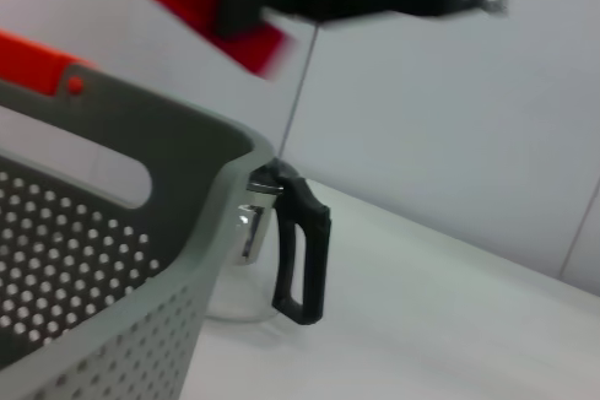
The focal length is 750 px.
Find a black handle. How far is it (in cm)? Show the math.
Pixel: (297, 207)
Opposite edges: (300, 175), (302, 324)
Apparent span = sqrt((302 - 300)^2 + (324 - 175)^2) = 149 px
Real span ≈ 11.1 cm
Depth = focal length * real span / apparent span = 750 * 11.1 / 149 = 55.9 cm
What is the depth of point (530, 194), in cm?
90.9
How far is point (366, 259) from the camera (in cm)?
77.7
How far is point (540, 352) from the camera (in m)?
0.69
